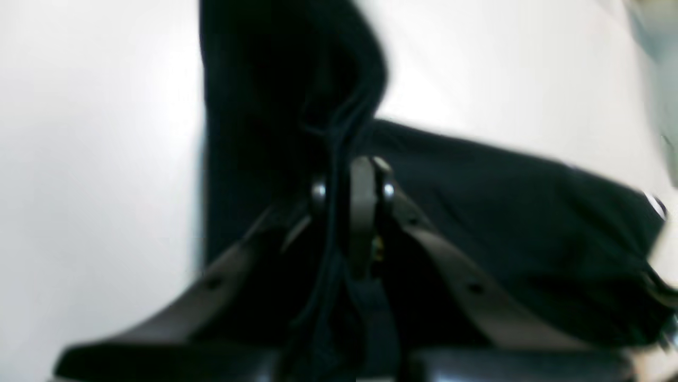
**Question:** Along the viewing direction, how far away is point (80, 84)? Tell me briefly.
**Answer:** The camera is 16.2cm from point (80, 84).

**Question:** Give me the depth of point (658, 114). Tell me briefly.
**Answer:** I'd say 43.9cm.

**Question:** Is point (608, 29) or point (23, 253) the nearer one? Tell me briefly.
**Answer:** Point (23, 253) is closer to the camera.

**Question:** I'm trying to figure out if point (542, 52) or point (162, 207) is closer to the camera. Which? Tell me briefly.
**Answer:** Point (162, 207) sits closer.

